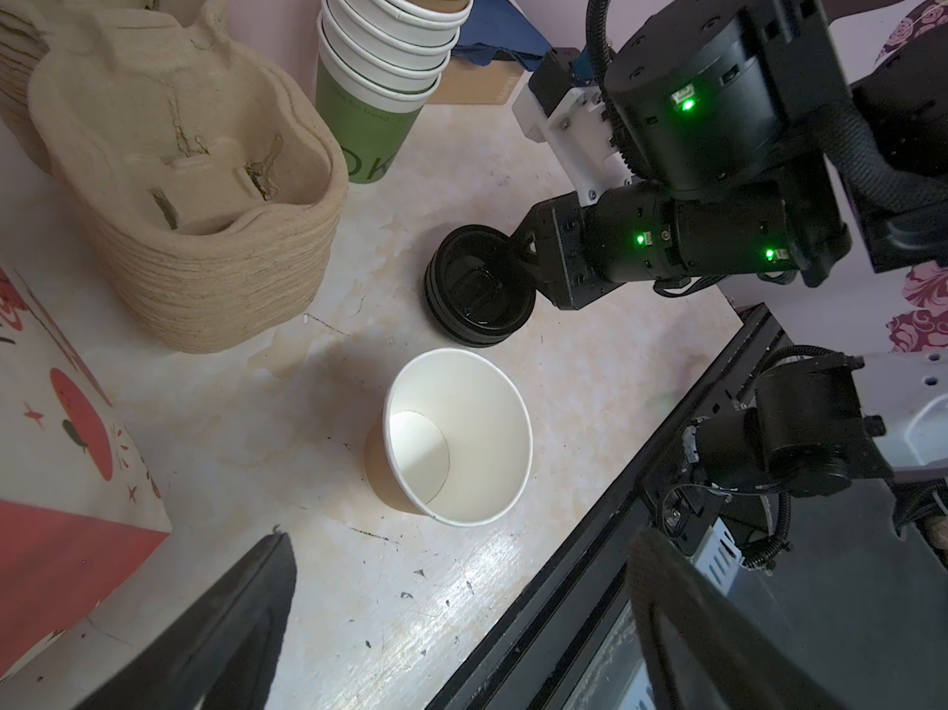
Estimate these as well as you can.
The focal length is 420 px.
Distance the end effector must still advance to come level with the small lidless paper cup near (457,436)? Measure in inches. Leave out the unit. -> 6.6
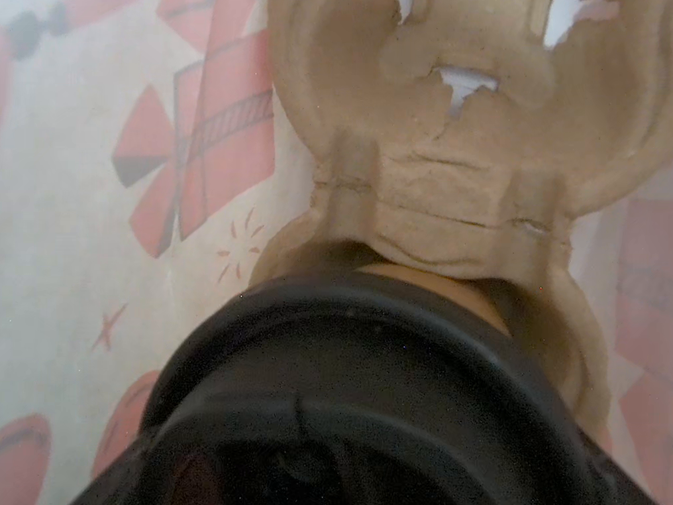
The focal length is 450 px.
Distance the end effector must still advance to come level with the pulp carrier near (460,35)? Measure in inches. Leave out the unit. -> 2.6
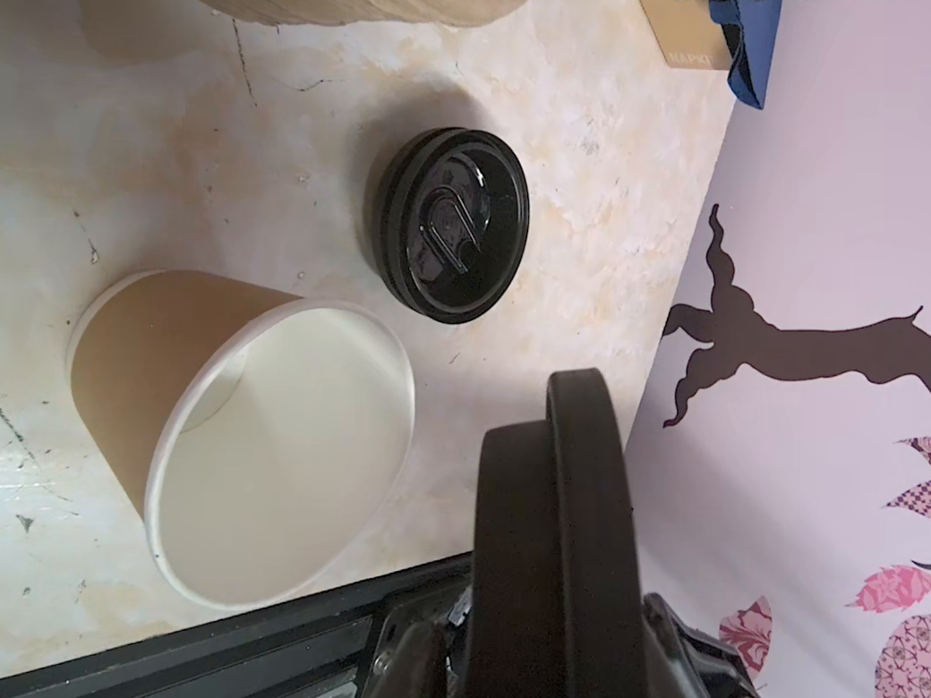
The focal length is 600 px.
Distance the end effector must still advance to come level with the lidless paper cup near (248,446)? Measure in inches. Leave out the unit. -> 5.0
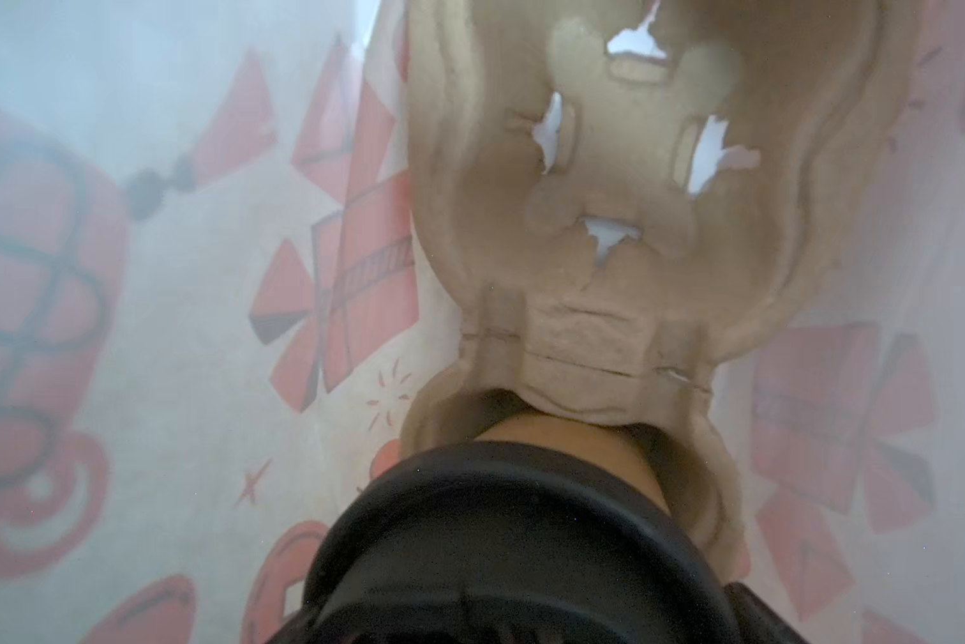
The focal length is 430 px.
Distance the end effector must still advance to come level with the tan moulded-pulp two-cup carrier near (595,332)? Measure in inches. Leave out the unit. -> 1.5
